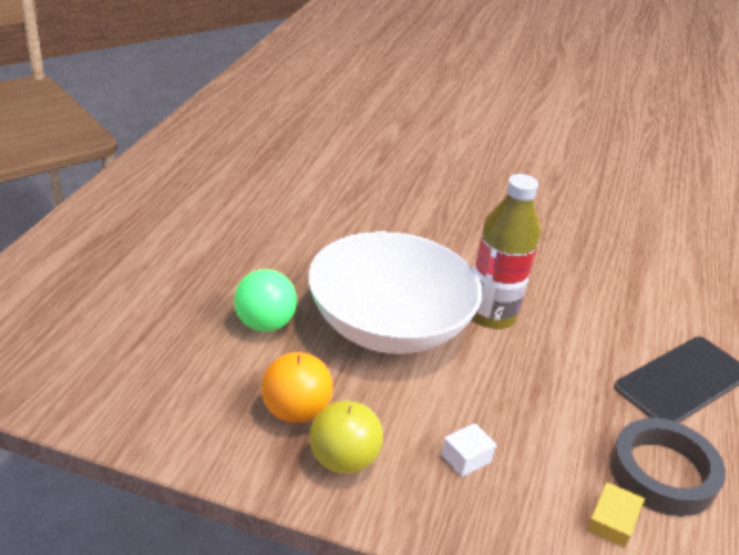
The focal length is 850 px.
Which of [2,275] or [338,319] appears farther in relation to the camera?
[2,275]

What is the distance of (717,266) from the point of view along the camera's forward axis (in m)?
1.13

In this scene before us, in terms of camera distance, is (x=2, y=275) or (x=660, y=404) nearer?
(x=660, y=404)

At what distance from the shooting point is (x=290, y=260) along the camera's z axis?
1041 mm

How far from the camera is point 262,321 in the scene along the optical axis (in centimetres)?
89.4

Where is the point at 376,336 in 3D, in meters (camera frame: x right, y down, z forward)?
(0.007, 0.059, 0.854)

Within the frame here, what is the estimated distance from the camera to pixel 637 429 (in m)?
0.83

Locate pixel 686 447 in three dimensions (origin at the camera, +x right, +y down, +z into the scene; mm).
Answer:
(317, 170, 833)

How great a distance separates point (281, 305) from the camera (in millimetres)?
893

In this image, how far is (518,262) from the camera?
0.92 metres

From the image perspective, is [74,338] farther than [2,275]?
No

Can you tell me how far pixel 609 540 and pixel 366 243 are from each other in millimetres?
432

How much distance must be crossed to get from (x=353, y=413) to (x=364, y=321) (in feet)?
0.70

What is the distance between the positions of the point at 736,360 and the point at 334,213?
0.53m

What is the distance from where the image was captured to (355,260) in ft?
3.26

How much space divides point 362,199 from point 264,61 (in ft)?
1.51

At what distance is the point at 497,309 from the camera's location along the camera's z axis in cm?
95.6
